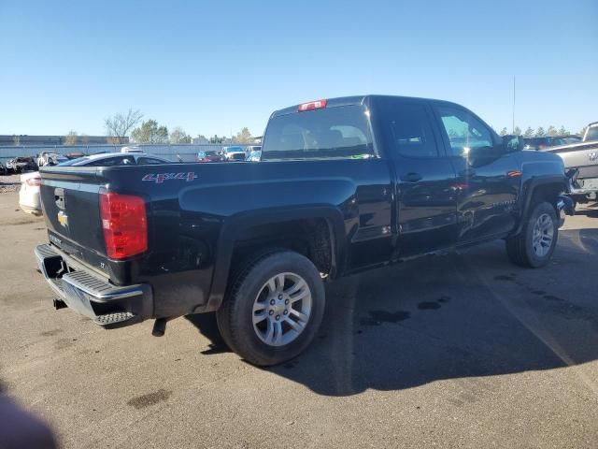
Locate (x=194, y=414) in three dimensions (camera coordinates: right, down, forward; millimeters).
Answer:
(-643, 1174, 2809)

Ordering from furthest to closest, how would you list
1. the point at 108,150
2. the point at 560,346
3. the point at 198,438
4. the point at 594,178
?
the point at 108,150, the point at 594,178, the point at 560,346, the point at 198,438

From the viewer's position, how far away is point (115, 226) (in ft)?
8.84

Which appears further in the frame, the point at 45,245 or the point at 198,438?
the point at 45,245

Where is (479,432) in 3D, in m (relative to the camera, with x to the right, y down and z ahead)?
(1.01, 1.16, 2.53)

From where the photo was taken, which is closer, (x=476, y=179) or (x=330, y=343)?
(x=330, y=343)

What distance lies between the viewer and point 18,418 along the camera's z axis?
9.22 ft

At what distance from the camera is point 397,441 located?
248 centimetres

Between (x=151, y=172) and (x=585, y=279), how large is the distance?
16.6 feet

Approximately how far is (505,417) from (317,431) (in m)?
1.11

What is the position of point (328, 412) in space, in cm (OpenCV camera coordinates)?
(18, 115, 277)

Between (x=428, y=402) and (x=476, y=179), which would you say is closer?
(x=428, y=402)

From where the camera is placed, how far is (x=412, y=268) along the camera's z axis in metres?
6.06

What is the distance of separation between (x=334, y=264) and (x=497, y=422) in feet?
5.34

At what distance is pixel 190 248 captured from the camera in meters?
2.92

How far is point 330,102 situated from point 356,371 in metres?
2.65

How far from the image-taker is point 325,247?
376 centimetres

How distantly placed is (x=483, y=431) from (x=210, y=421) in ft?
5.16

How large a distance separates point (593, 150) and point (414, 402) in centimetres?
837

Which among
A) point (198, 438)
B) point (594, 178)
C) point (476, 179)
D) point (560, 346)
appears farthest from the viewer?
point (594, 178)

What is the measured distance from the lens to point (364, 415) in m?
2.73

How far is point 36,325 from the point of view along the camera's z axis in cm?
430

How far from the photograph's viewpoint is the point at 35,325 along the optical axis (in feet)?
14.2
